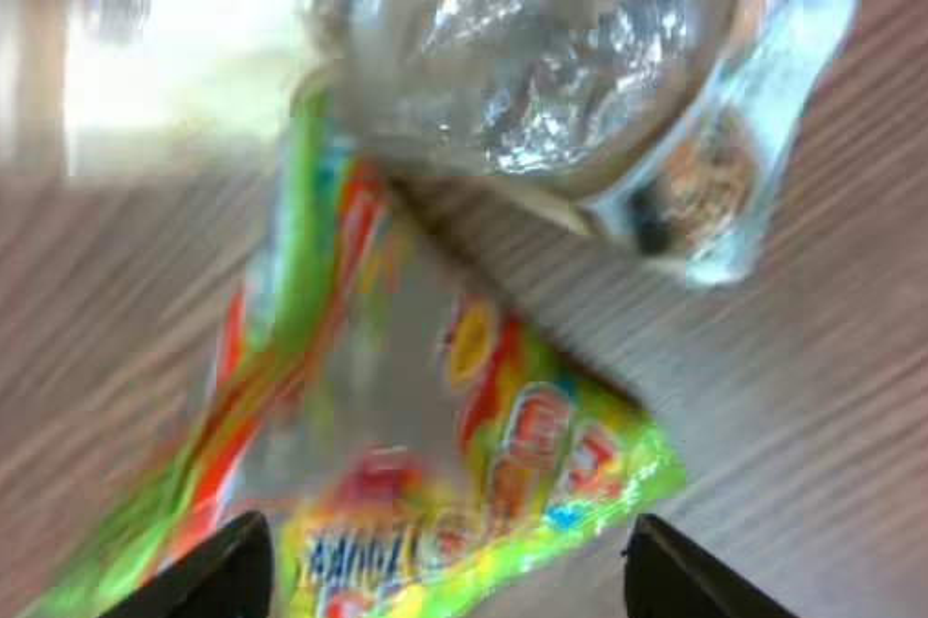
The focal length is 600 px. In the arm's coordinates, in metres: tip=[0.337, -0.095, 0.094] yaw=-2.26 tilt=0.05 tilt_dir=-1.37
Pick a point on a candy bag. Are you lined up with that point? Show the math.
Candy bag: at (470, 496)
Where the gripper would land: (436, 310)
Offset right in the image: about 0.011 m
Offset up in the image: about -0.057 m
Image right, in the arm's axes = (cos(yaw), sin(yaw)) = (cos(-2.26), sin(-2.26)) = (-0.636, -0.772)
Image up, in the arm's axes = (-sin(yaw), cos(yaw)) = (0.772, -0.636)
Move = offset right * image right + offset up * image up = 0.011 * (-0.636, -0.772) + (-0.057) * (0.772, -0.636) = (-0.051, 0.028) m
Target = tip + move = (0.337, -0.095) + (-0.051, 0.028) = (0.286, -0.067) m
Distance to move = sqrt((-0.051)^2 + 0.028^2) = 0.058 m
Lined up (within 0.02 m)? 0.058 >= 0.02, so no
